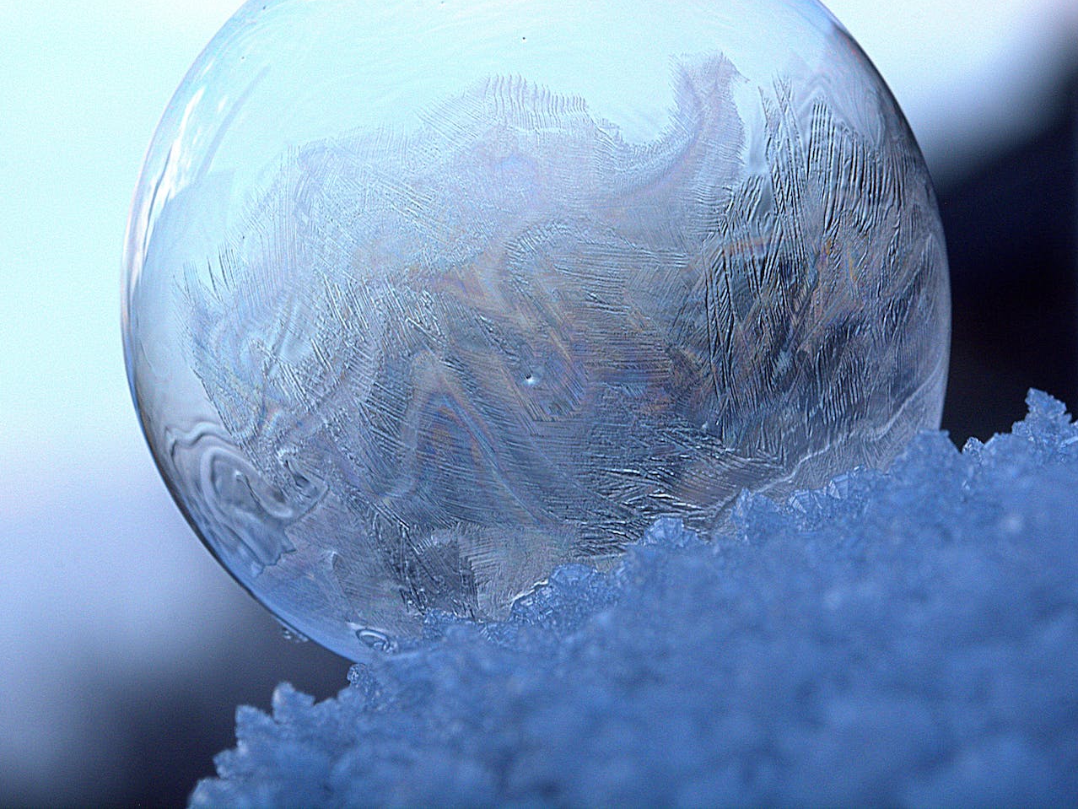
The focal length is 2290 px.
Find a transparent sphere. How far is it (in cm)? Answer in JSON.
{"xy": [518, 257], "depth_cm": 14.9}
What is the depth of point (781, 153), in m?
0.153
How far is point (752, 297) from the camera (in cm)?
15.1
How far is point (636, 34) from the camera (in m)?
0.151
